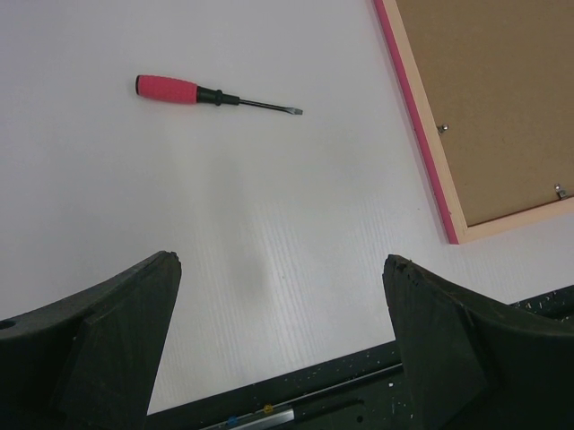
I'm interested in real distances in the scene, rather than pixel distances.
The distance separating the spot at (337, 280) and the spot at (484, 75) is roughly 290 millimetres.
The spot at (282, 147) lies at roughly 358 millimetres from the camera.
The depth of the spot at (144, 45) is 343 millimetres.
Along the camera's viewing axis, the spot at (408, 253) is 372 millimetres out.
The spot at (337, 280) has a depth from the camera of 356 millimetres.
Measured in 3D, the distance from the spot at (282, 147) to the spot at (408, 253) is 173 millimetres.
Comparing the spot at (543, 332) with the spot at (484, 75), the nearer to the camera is the spot at (543, 332).
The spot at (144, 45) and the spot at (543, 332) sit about 387 millimetres from each other.
